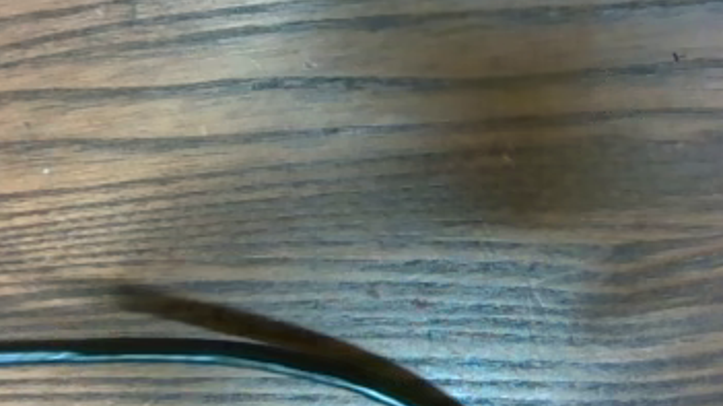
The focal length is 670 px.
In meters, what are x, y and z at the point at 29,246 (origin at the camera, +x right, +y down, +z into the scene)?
(-0.069, 0.009, 0.133)

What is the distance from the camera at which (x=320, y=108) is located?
119mm

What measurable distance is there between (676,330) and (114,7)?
115 millimetres

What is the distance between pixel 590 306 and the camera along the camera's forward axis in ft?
0.400

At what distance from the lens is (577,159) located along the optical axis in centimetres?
11.5

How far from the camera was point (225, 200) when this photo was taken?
125mm

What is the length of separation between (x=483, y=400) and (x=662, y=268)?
0.133 ft

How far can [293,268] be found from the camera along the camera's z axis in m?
0.127

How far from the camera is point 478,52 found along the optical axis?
11.3cm

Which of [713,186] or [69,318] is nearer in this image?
[713,186]

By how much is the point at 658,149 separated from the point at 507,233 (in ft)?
0.091

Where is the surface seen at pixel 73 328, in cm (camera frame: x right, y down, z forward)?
(-6.2, 2.7, 13.7)

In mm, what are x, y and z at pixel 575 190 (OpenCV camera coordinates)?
(36, -2, 117)

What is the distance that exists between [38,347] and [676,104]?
13.1 centimetres

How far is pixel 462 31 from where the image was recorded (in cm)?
11.2

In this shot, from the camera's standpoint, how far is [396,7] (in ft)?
0.369

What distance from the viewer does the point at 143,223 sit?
5.07 inches

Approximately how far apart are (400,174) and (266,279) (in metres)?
0.033

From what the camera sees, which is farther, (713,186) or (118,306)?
(118,306)

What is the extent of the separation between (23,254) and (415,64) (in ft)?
0.290
